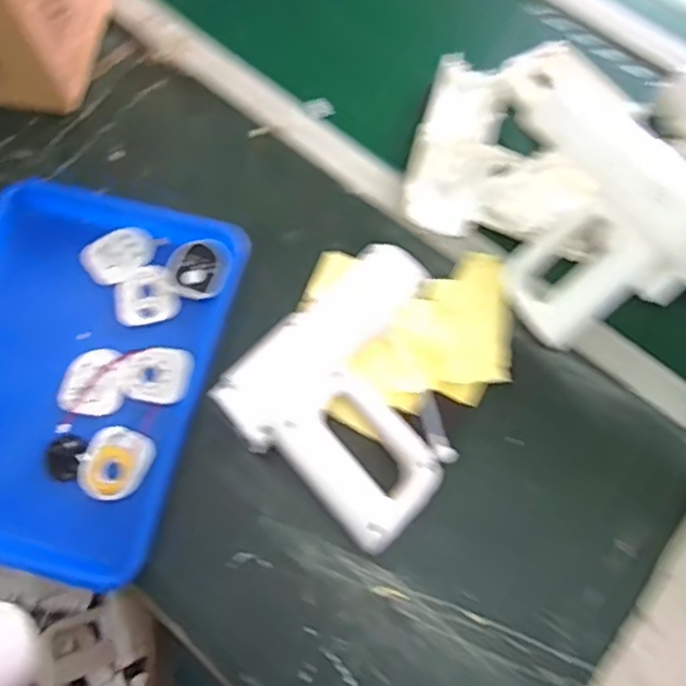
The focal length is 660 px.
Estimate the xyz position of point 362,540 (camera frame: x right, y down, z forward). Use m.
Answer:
(0.015, 0.154, 0.534)

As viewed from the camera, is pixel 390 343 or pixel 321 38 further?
pixel 321 38

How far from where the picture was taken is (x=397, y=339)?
0.606m

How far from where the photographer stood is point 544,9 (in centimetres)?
111.4

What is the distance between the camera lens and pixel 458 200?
646 millimetres

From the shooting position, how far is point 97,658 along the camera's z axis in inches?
44.63

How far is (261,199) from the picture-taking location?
67.1cm

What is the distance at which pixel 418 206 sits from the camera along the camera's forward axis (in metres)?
0.641

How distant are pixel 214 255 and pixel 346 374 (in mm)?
181

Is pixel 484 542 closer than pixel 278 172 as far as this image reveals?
Yes

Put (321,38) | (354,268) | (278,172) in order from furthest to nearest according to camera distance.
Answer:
(321,38) > (278,172) > (354,268)

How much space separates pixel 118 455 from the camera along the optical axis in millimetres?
578

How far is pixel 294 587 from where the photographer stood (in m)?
0.563

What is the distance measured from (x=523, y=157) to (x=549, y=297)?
0.496ft

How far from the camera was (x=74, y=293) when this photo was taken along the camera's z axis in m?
0.636

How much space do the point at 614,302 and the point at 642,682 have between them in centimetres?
30.3

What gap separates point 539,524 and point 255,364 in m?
0.282

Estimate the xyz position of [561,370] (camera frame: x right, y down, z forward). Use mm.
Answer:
(201, 24, 613)

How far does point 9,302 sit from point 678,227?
23.85 inches

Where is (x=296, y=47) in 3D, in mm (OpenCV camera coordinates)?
(-79, -506, 1086)

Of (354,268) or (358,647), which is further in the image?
(354,268)

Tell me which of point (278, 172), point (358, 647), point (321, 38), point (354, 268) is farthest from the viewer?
point (321, 38)

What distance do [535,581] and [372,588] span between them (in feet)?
0.447
